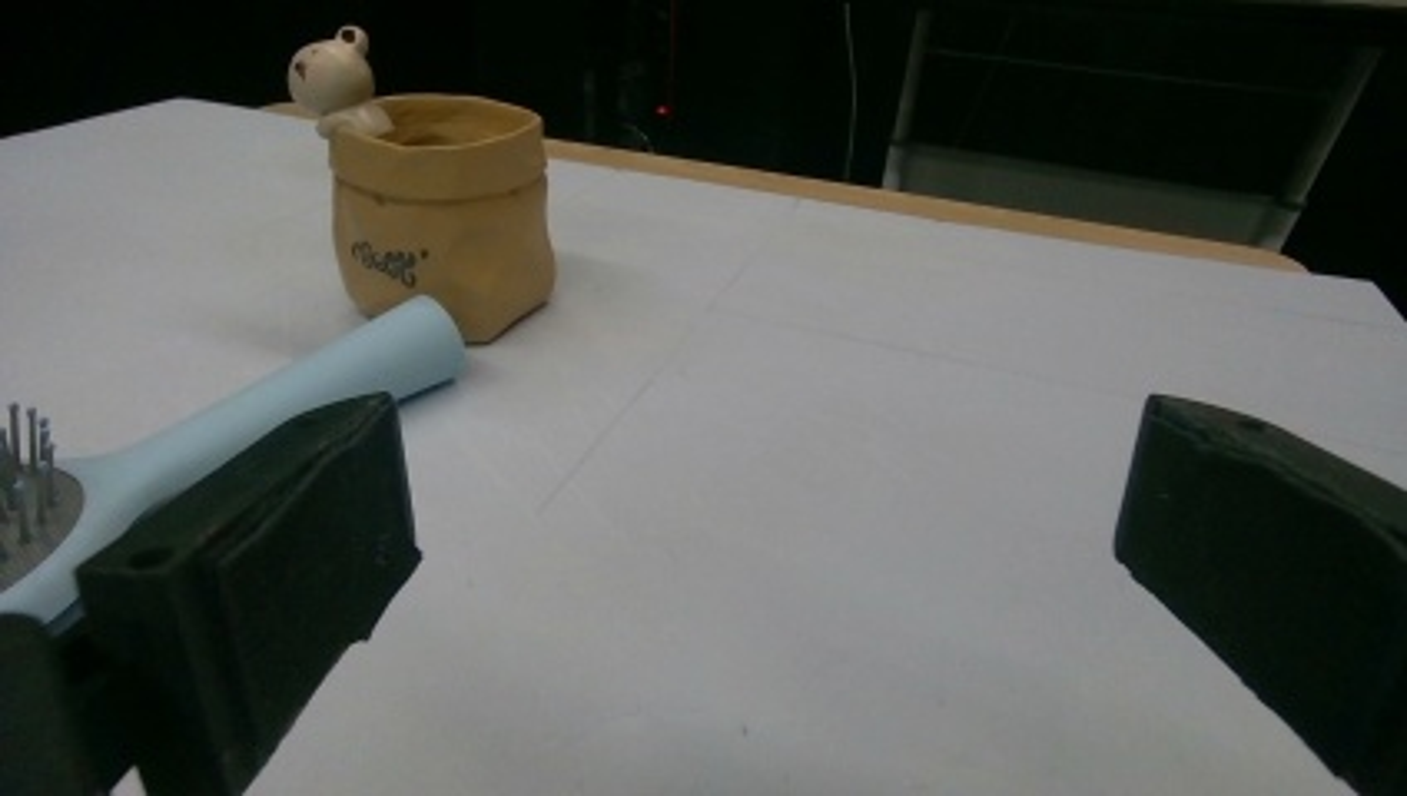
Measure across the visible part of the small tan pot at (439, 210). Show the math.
Actual span ≈ 7.9 cm
Edge pixels: (333, 229), (544, 210)
Span in pixels = √((544 - 333)² + (229 - 210)²) = 212 px
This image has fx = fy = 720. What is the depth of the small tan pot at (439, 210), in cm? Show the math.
Depth = focal length × actual span / span in pixels = 720 × 7.9 / 212 = 26.8 cm
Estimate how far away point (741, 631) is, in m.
0.18
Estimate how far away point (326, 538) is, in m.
0.07
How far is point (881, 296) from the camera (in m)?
0.33
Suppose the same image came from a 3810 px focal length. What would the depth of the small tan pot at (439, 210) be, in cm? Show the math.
Depth = focal length × actual span / span in pixels = 3810 × 7.9 / 212 = 142.0 cm
